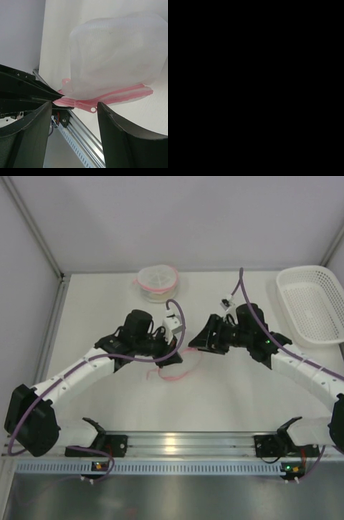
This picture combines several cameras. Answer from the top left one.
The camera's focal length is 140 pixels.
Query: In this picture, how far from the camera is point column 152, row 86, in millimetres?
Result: The estimated depth of point column 152, row 86 from the camera is 265 millimetres.
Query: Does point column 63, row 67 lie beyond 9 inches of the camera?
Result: yes
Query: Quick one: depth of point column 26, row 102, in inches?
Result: The camera is separated from point column 26, row 102 by 6.9 inches.
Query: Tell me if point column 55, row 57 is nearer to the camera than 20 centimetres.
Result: no
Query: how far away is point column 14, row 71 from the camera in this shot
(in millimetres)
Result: Point column 14, row 71 sits 196 millimetres from the camera.
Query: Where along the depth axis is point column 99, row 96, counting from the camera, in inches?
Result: Relative to the camera, point column 99, row 96 sits at a depth of 7.6 inches.
